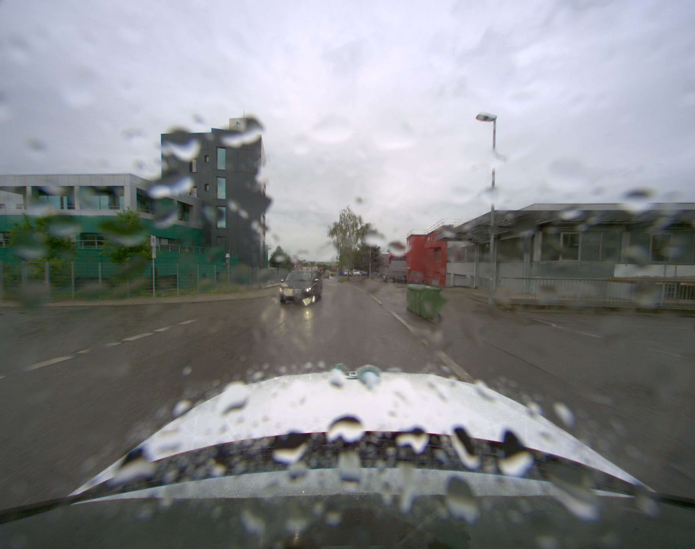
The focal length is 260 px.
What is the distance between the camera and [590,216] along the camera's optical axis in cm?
1425

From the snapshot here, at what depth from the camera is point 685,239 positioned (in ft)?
54.6

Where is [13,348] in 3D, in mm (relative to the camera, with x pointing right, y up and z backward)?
(-7504, -1647, -5753)

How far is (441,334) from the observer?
635 centimetres

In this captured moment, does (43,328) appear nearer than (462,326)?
No

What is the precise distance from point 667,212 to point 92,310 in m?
29.1

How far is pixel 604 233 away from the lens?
56.3ft

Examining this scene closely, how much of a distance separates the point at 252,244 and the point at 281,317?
30693 mm

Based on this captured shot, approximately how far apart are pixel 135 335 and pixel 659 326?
48.3 ft

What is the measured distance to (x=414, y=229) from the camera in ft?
172

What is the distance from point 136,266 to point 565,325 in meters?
23.7

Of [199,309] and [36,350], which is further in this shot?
[199,309]

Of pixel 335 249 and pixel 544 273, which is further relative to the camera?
pixel 335 249

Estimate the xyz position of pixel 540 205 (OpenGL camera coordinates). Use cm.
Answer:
(1256, 442, -1731)

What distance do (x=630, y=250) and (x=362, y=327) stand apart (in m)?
20.5

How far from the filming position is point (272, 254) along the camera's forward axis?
216ft

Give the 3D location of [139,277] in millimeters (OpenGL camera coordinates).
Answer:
(-15360, -353, -18788)

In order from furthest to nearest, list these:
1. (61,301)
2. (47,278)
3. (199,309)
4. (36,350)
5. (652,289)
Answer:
(652,289)
(47,278)
(61,301)
(199,309)
(36,350)

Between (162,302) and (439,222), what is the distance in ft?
127

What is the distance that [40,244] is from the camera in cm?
1720

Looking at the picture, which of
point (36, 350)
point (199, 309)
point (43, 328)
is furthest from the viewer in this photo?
point (199, 309)

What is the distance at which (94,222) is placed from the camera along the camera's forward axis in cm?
2669

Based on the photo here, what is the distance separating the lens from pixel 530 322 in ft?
26.1
